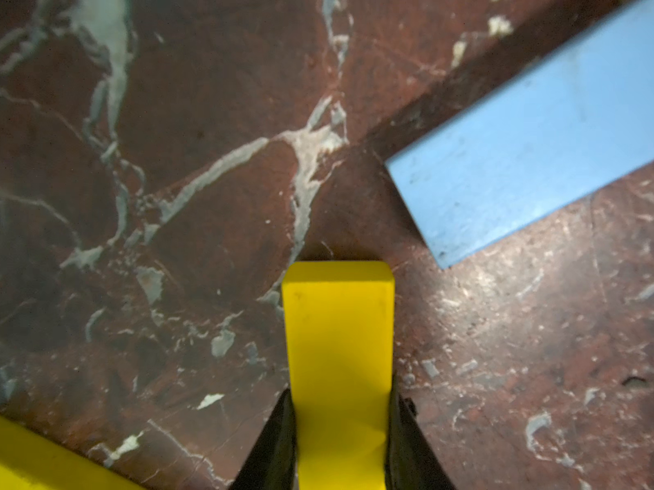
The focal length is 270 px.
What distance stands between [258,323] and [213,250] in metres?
0.028

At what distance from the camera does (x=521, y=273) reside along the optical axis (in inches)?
3.12

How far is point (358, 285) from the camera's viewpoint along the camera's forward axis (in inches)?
2.78

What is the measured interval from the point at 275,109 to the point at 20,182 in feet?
0.298

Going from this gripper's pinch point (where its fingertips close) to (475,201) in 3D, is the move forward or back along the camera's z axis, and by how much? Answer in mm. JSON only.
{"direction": "back", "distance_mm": 34}

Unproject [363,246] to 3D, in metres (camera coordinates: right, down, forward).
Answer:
(0.012, 0.001, 0.084)

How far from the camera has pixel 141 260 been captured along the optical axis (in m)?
0.098

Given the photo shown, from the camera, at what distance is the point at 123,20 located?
3.02 inches

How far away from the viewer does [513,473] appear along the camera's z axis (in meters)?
0.101

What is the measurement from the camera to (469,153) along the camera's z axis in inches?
2.31

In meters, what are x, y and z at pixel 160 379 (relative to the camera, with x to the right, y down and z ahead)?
(-0.066, 0.050, 0.113)

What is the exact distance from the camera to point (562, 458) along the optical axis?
9.6 cm

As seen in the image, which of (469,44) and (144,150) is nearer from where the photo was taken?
(469,44)

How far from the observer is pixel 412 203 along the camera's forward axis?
0.064 metres

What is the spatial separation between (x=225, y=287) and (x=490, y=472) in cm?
11.9

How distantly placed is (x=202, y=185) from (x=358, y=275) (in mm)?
55

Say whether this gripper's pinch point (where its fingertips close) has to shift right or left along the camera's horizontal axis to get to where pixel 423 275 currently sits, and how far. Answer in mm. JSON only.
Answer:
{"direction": "right", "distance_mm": 25}

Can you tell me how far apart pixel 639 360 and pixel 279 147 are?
127 millimetres

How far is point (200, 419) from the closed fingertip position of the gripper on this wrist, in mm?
63

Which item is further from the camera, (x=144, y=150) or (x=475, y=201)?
(x=144, y=150)

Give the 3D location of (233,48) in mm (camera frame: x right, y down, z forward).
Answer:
(-25, -49, 74)

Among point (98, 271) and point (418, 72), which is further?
point (98, 271)

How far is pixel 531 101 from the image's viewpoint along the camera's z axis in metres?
0.054

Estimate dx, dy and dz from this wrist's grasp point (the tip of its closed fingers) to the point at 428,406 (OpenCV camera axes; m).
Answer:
(0.032, 0.004, 0.002)

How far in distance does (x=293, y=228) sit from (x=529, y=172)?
6.2 cm
